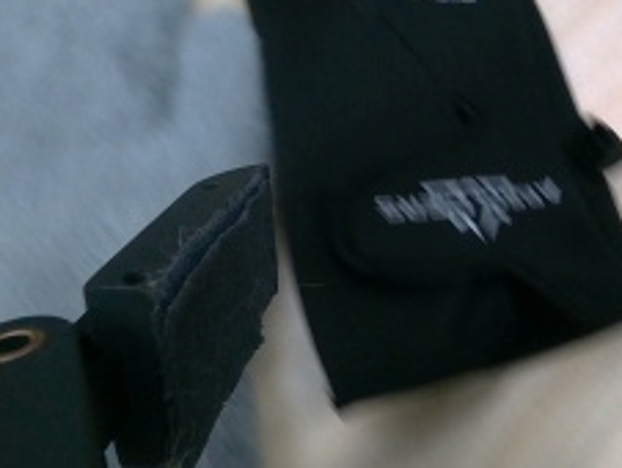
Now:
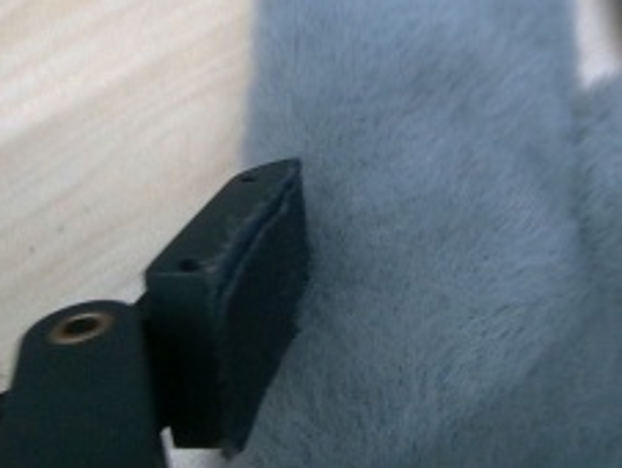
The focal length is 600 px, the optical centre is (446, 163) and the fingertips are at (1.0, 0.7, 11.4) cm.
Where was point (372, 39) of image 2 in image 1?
[18, 6]
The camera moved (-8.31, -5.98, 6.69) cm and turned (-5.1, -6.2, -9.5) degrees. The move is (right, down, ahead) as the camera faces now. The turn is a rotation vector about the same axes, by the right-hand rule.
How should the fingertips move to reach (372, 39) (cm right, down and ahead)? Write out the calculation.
Match in image 1: (18, 6)
Lens distortion: small
Corrected for the turn = (18, 6) rotated by (5.1, 6.2, 9.5) degrees = (132, -102)
Disparity in x = 132 − 372 = -240 px
Pixels from centre = 132 − 446 = -314 px
Depth = (focal length × move right − pixels from centre × move ahead) ÷ disparity = (600 × (-8.31) − (-314) × 6.69) ÷ (-240) = (-4986 − (-2100.66)) ÷ (-240) = -2885.34 ÷ (-240) = 12.0 cm
Right of the camera = (x − centre x) × depth ÷ focal length = (372 − 446) × 12.0 ÷ 600 = -1.5 cm
Down from the camera = (y − centre y) × depth ÷ focal length = (39 − 163) × 12.0 ÷ 600 = -2.5 cm
From the fingertips = (right, down, depth) − fingertips = (-1.5, -2.5, 12.0) − (1.0, 0.7, 11.4) = (-2.5, -3.2, 0.6) cm
Is that point where the fingertips would close? no
